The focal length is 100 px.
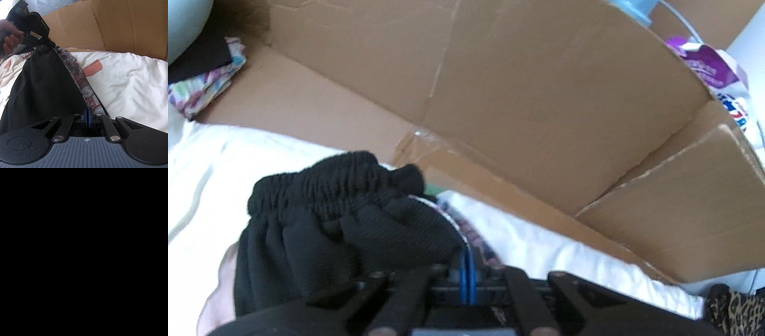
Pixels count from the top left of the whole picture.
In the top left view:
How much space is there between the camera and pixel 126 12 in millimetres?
186

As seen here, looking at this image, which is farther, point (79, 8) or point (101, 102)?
point (79, 8)

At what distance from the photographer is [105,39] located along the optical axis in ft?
1.023

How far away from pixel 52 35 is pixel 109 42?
35.5 centimetres

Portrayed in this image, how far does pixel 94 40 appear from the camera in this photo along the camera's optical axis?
1.141 feet

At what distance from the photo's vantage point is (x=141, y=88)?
17.7 cm

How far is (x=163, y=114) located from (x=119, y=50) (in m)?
0.260

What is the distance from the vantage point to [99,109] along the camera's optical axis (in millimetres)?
166

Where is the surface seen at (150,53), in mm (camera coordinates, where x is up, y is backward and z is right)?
(101, -239, 207)

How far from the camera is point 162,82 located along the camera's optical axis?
0.162m

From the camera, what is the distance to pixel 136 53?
279 mm

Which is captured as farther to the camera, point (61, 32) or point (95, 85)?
point (61, 32)

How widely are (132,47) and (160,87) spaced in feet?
0.552

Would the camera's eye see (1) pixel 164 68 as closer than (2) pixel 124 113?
No

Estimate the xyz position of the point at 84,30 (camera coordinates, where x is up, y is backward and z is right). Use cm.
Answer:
(20.9, -33.4, 0.2)

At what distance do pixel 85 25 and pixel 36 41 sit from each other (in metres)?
0.189

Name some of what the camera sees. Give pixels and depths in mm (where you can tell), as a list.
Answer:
- white sheet (133, 79): 197 mm
- black garment (40, 83)

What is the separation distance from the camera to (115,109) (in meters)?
0.168
